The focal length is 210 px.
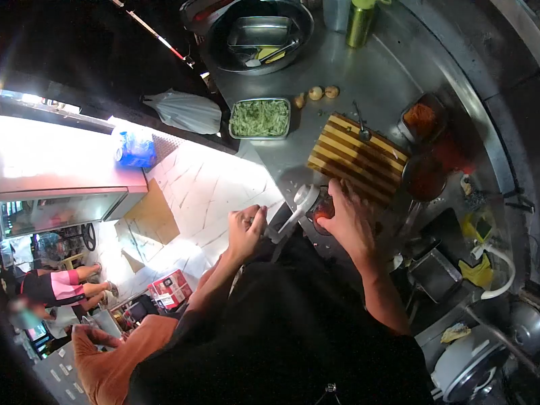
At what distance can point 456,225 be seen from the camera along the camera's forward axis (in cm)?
68.2

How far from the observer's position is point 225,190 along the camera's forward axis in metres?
1.675

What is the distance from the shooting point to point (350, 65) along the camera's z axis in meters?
0.614

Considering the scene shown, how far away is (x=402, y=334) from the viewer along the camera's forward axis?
0.927ft

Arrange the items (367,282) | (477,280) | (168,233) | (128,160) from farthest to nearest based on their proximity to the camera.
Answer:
(168,233) > (128,160) > (477,280) > (367,282)

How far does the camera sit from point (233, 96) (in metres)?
0.769

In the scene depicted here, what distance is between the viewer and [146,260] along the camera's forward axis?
199.2 cm

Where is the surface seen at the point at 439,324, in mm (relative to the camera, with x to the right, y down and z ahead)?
(777, 606, 614)

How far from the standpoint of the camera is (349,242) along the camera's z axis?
0.328 metres

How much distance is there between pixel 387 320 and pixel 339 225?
8.35 inches

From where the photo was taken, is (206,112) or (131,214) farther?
(131,214)

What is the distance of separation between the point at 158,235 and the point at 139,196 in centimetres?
42.4

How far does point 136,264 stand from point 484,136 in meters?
2.938

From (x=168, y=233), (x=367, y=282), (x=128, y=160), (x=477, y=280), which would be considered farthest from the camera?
(x=168, y=233)

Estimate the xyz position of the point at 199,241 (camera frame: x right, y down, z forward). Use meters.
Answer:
(-0.624, 0.342, 1.740)

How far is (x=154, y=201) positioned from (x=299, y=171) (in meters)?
1.699

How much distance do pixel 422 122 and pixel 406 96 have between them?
0.113 metres

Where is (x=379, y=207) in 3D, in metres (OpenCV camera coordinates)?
(0.351, 0.017, 0.604)

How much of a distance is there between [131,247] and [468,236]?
2.873 m

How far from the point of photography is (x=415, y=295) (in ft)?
2.401

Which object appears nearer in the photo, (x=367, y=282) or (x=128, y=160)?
(x=367, y=282)

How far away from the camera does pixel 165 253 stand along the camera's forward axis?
6.160 ft
